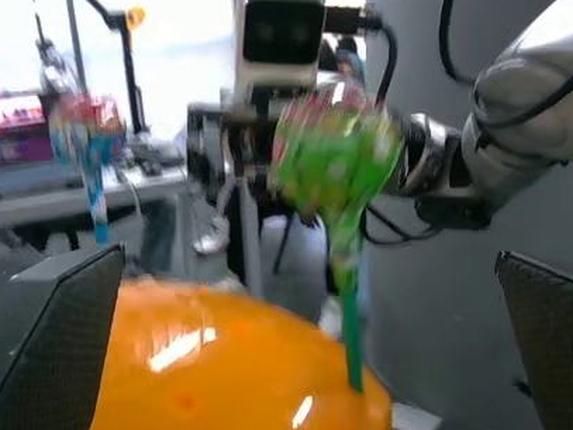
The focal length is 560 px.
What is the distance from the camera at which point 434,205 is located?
0.430 meters

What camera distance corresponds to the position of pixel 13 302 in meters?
0.073

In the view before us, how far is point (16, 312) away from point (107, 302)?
2.3 centimetres

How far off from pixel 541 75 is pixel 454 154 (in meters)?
0.102

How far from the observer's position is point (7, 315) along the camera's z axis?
7.0cm

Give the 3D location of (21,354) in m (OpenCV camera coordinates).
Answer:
(-0.031, 0.017, 0.064)

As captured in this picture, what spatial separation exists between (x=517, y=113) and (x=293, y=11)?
156mm

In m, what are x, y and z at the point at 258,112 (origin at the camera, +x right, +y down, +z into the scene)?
(-0.016, -0.057, 0.306)

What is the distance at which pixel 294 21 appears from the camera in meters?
0.289

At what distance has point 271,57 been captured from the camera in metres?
0.301

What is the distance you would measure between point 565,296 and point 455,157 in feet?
1.150

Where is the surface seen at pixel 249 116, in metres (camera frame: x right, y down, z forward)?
(-0.020, -0.054, 0.306)

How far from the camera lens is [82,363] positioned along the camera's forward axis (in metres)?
0.082

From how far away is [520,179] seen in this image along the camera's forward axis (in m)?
0.386

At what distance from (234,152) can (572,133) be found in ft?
0.673

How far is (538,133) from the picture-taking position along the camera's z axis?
0.342 metres

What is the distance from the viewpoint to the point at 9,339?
6.6cm
